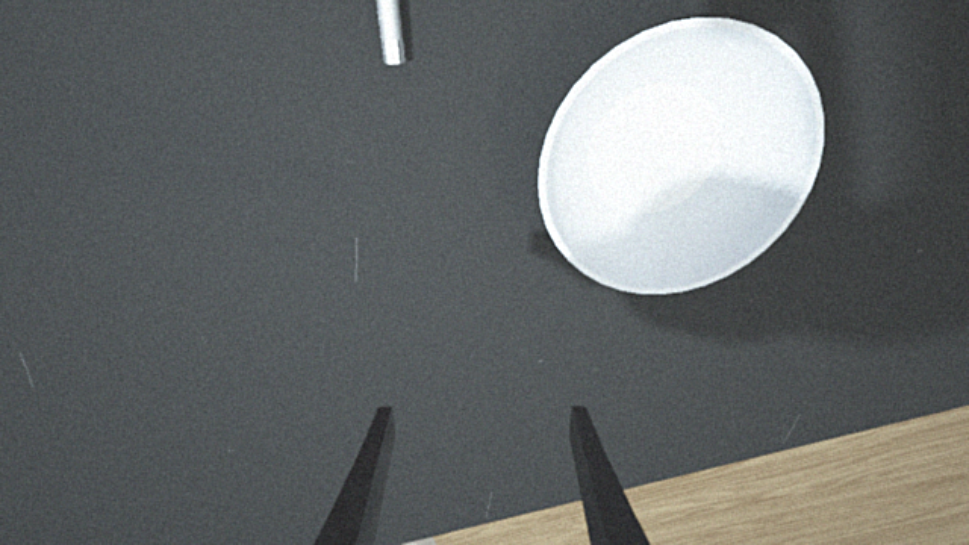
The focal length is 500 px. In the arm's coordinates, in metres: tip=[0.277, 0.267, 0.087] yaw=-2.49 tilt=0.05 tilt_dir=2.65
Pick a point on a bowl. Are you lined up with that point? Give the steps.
Bowl: pixel (682, 155)
Spot straight below the gripper: (476, 216)
Offset right in the image ≈ 0.108 m
Offset up in the image ≈ 0.036 m
Image right, in the arm's axes = (cos(yaw), sin(yaw)) = (cos(-2.49), sin(-2.49)) = (-0.795, -0.606)
Image up, in the arm's axes = (-sin(yaw), cos(yaw)) = (0.606, -0.795)
Move = offset right * image right + offset up * image up = 0.108 * (-0.795, -0.606) + 0.036 * (0.606, -0.795) = (-0.064, -0.094) m
Target = tip + move = (0.277, 0.267) + (-0.064, -0.094) = (0.213, 0.173) m
Length of the move = sqrt((-0.064)^2 + (-0.094)^2) = 0.114 m
Lined up (within 0.02 m)? 0.114 >= 0.02, so no
